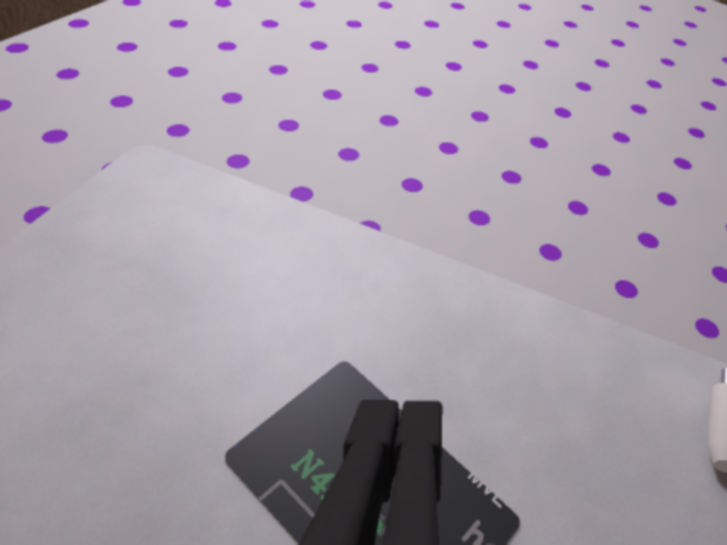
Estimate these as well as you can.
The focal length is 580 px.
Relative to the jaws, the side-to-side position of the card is 0.034 metres left.
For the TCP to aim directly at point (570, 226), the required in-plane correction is 0.071 metres right and 0.031 metres up.
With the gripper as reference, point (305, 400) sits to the left.
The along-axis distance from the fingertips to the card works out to 0.057 metres.
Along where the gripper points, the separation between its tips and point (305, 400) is 0.071 metres.
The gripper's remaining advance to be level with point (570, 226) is 0.164 metres.
